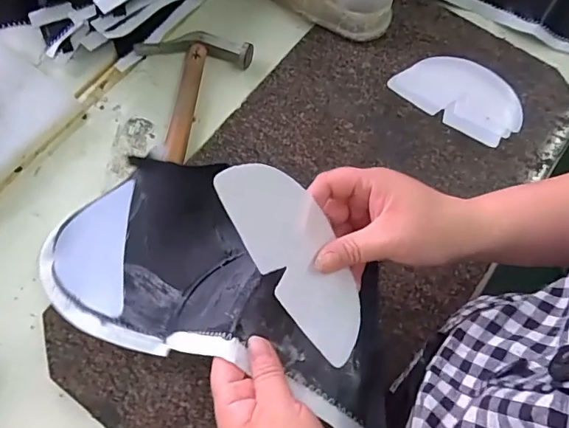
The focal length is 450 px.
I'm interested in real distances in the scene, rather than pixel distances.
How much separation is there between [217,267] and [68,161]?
0.251 metres

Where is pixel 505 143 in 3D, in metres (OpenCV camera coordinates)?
(0.266, -0.085, 0.543)

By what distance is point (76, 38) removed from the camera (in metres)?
0.575

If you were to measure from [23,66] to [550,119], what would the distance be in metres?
0.656

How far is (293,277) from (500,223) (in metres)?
0.148

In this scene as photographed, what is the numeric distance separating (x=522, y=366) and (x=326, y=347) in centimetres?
11.6

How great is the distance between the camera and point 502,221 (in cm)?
31.1

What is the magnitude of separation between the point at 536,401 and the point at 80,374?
1.327 feet

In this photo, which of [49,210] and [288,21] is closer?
[49,210]

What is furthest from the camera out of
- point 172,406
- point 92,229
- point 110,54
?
point 110,54

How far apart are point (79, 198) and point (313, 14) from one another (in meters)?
0.370

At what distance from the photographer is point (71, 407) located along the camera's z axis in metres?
0.447

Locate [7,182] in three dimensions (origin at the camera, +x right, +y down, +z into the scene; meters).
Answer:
(-0.323, -0.037, 0.528)

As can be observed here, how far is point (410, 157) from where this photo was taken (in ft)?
1.752

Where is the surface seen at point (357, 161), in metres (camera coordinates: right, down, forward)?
(0.086, -0.061, 0.534)

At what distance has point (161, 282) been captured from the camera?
1.482 feet

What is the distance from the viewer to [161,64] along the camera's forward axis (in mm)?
588

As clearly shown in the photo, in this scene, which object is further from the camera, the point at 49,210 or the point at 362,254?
the point at 49,210

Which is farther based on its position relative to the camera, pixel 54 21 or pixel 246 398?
pixel 54 21

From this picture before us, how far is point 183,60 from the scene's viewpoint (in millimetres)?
580

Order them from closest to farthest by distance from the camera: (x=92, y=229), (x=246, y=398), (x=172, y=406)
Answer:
1. (x=246, y=398)
2. (x=172, y=406)
3. (x=92, y=229)

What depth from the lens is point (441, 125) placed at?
1.800 ft

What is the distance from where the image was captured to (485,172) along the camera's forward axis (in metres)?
0.529
